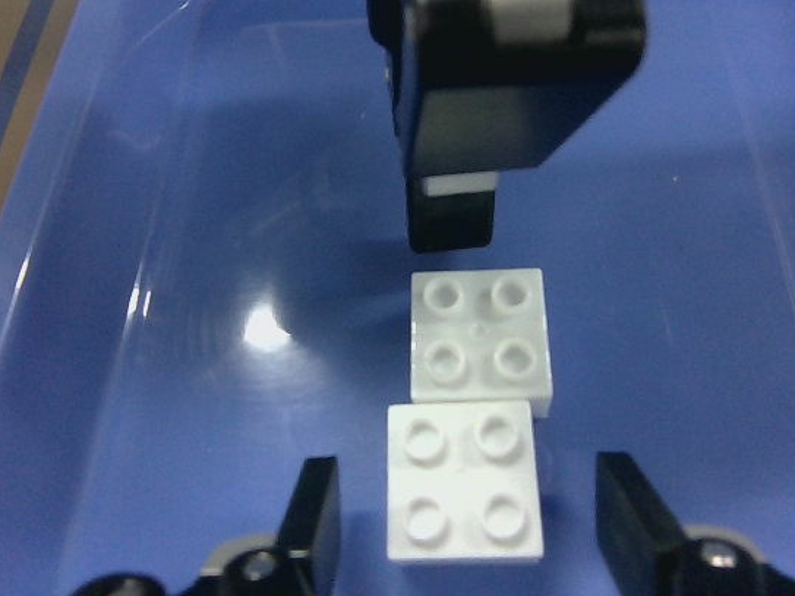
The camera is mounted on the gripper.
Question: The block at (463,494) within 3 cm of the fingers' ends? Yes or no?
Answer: yes

